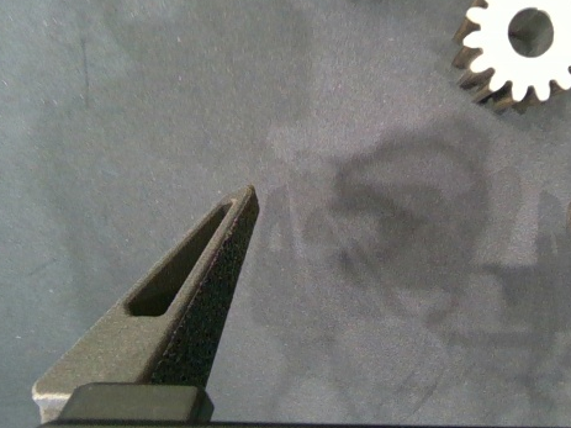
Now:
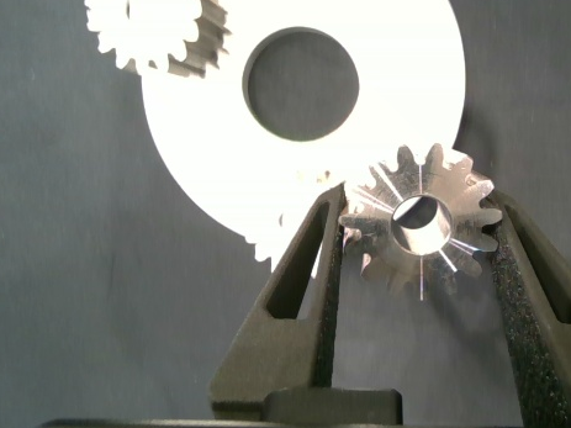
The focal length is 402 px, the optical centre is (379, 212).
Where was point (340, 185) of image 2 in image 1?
out of view
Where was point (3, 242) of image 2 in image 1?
out of view
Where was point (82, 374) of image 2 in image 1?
[69, 224]
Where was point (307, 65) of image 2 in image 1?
out of view
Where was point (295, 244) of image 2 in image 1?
on the gripper
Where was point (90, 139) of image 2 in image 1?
out of view
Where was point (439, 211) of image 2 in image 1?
moved
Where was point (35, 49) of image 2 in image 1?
out of view
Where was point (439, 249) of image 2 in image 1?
moved
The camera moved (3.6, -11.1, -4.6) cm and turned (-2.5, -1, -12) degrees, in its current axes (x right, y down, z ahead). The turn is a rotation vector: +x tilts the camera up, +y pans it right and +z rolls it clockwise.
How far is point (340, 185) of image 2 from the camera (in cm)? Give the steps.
In image 1: out of view, so can't triangulate
Estimated depth ≈ 11.4 cm
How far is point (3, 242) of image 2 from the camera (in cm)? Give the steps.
In image 1: out of view, so can't triangulate
Estimated depth ≈ 19.4 cm
